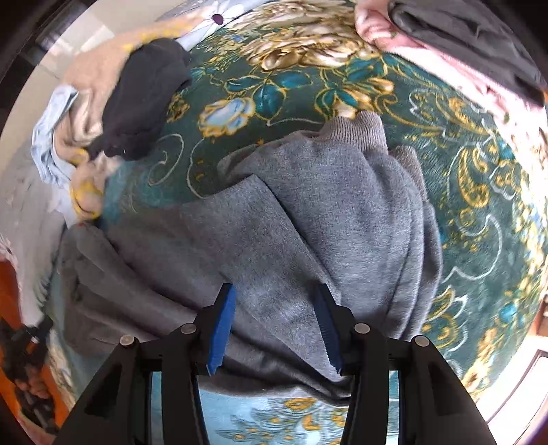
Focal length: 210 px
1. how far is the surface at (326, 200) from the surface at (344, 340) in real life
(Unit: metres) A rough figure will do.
approx. 0.08 metres
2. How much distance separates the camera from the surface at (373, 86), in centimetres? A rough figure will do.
approx. 17 centimetres
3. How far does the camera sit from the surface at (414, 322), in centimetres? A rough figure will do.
approx. 12 centimetres
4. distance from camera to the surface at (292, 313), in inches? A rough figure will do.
approx. 5 inches
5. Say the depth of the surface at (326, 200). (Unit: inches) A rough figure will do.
approx. 5 inches
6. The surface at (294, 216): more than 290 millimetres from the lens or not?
no
